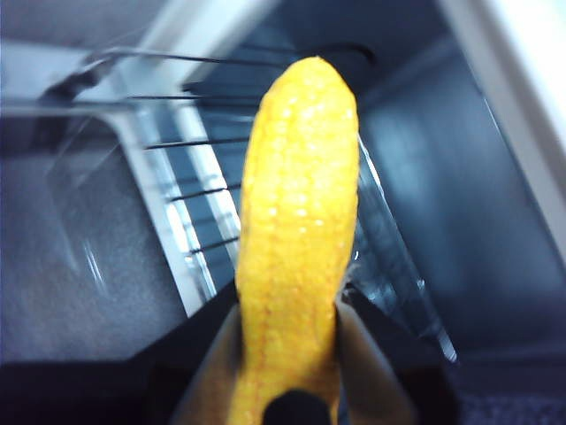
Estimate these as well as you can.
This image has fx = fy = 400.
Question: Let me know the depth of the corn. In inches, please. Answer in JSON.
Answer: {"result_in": 4.0}

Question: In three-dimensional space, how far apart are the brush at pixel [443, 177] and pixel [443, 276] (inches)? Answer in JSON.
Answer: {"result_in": null}

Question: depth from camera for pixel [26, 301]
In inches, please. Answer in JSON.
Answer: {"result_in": 7.0}

